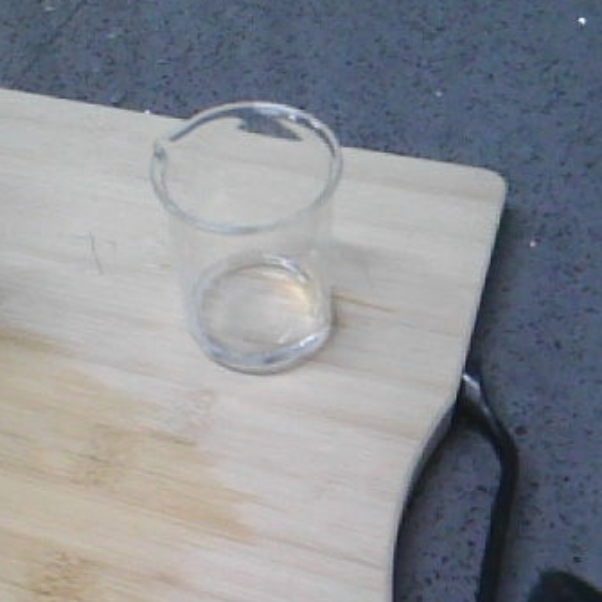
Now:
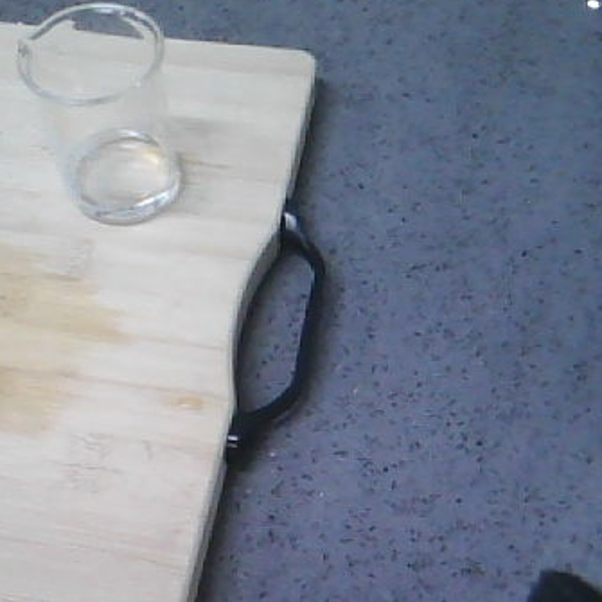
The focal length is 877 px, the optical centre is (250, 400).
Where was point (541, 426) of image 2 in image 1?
out of view
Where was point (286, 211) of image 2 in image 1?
[466, 374]
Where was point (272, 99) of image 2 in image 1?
[450, 228]
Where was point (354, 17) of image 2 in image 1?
[546, 131]
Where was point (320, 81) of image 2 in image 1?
[506, 208]
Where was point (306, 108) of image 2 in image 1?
[493, 242]
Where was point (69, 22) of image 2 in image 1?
[220, 121]
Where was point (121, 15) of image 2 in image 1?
[290, 119]
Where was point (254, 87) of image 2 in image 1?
[428, 210]
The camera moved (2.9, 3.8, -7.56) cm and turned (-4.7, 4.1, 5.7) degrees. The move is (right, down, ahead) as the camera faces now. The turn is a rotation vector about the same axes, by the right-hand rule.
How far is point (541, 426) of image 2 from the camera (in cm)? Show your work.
Same point in image 1: out of view, so can't triangulate
Depth ≈ 29.8 cm
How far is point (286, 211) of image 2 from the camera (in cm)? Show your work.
Same point in image 1: (466, 374)
Lens distortion: small
Without the rotation = (466, 374) rotated by (4.7, -4.1, -5.7) degrees = (395, 285)
Shift in x = 395 − 286 = 109 px
Pixels from centre = 395 − 250 = 145 px
Depth = (focal length × move right − pixels from centre × move ahead) / shift = (877 × 2.9 − 145 × (-7.56)) / 109 = (2543.3 − (-1096.2)) / 109 = 3639.5 / 109 = 33.4 cm
